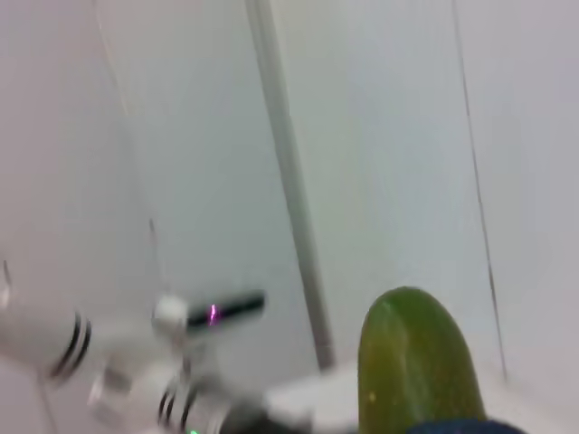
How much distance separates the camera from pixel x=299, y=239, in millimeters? The camera is 1269 mm from pixel x=299, y=239.
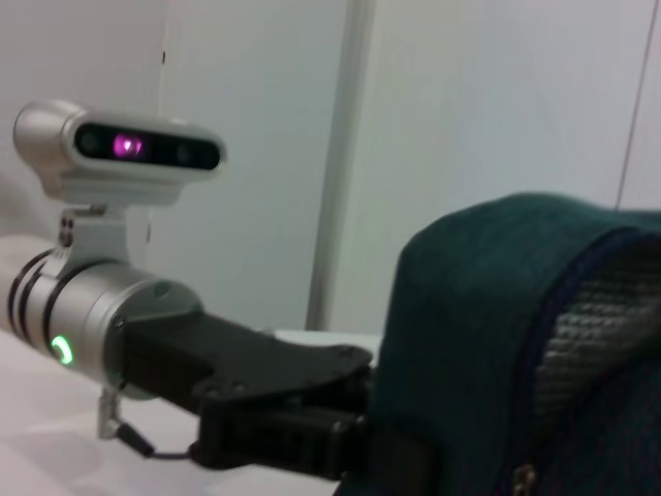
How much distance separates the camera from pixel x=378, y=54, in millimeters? The camera is 1042 mm from pixel x=378, y=54.
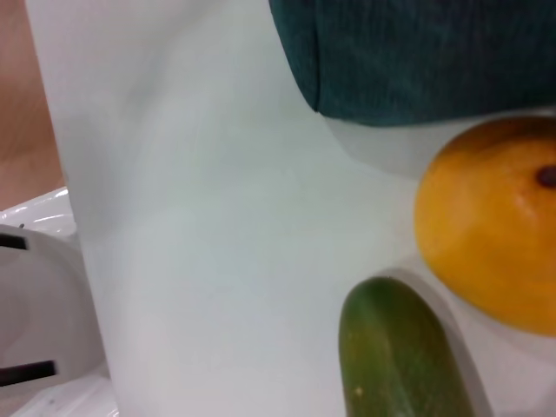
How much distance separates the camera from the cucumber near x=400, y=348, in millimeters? The camera is 171 mm from the cucumber near x=400, y=348.
